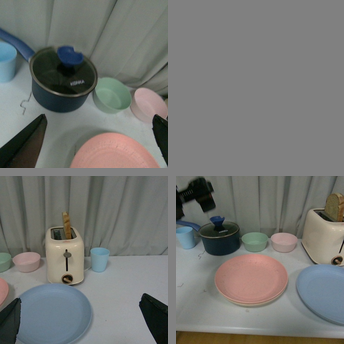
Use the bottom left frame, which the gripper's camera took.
> how much to nudge the hand left or right for the blue plate seen at (52, 314)
(Unit: cm) No need to be exact. Tell me briefly.
Around 4 cm left.
> Quick one: in the hand's frame, is the blue plate seen at (52, 314) up or down from the tool line, and how far (cm)? No need to be exact. Tell me briefly.
It's 26 cm down.
> Estimate how much forward motion is left before the fingertips come level with the blue plate seen at (52, 314). (Unit: cm) No need to be exact. Tell me briefly.
Close to 21 cm.
